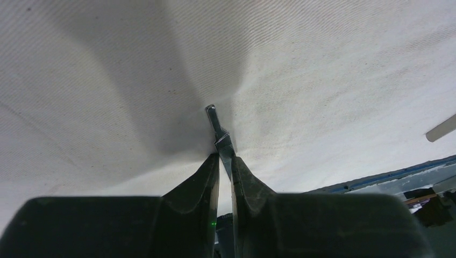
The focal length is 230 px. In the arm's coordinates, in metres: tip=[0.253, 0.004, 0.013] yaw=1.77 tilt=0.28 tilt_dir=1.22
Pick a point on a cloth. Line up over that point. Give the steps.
Cloth: at (323, 74)
Going straight down, the gripper lands at: (223, 158)
Error right in the image ~ 0.044 m
Error up in the image ~ 0.066 m
Image right, in the arm's axes = (cos(yaw), sin(yaw)) = (cos(1.77), sin(1.77)) = (-0.198, 0.980)
Image up, in the arm's axes = (-sin(yaw), cos(yaw)) = (-0.980, -0.198)
Move = error right * image right + error up * image up = 0.044 * (-0.198, 0.980) + 0.066 * (-0.980, -0.198) = (-0.073, 0.030) m
Goal = tip + move = (0.253, 0.004) + (-0.073, 0.030) = (0.180, 0.034) m
Length of the move = sqrt((-0.073)**2 + 0.030**2) = 0.079 m
Already lined up (within 0.02 m)? 0.079 >= 0.02, so no
